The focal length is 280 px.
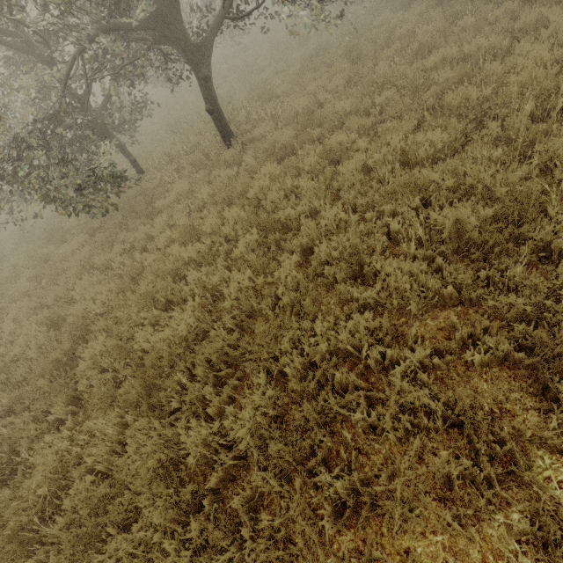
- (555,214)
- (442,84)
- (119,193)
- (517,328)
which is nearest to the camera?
(517,328)

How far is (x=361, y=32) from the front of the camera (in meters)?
10.7

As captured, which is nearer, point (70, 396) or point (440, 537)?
point (440, 537)

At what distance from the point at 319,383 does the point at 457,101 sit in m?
5.33

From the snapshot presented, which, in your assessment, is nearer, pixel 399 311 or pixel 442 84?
pixel 399 311

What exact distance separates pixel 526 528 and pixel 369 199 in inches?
154

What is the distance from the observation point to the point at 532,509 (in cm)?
201

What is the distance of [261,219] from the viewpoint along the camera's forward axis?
16.0 feet

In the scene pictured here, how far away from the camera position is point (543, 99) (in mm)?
4195

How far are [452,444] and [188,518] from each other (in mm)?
2496

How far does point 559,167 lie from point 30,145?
34.5ft

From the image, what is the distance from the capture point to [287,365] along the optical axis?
10.2 feet

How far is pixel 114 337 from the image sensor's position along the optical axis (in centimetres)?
479

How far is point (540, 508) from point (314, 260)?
3.35 metres

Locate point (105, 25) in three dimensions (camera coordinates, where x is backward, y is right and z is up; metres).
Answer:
(-6.68, -4.19, 6.06)

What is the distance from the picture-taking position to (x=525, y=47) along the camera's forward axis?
515cm

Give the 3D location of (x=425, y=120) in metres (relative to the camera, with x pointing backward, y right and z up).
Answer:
(-5.34, 2.73, 3.06)

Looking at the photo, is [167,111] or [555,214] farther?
[167,111]

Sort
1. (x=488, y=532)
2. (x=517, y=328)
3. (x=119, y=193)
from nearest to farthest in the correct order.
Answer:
(x=488, y=532) → (x=517, y=328) → (x=119, y=193)

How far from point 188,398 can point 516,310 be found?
11.9ft

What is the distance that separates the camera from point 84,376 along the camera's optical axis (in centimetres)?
466

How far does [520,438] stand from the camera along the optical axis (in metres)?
2.19

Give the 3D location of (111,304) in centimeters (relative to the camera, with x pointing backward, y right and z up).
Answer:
(-541, -327, -45)
